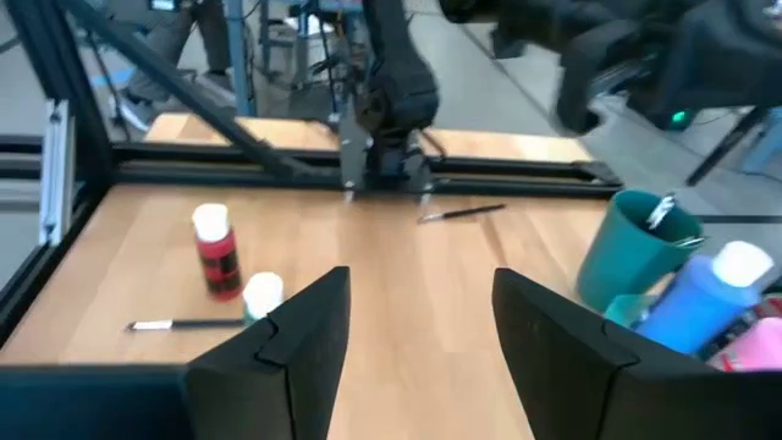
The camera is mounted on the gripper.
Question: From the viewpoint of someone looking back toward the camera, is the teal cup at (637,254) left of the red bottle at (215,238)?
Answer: yes

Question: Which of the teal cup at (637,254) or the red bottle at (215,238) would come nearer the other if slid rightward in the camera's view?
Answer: the red bottle

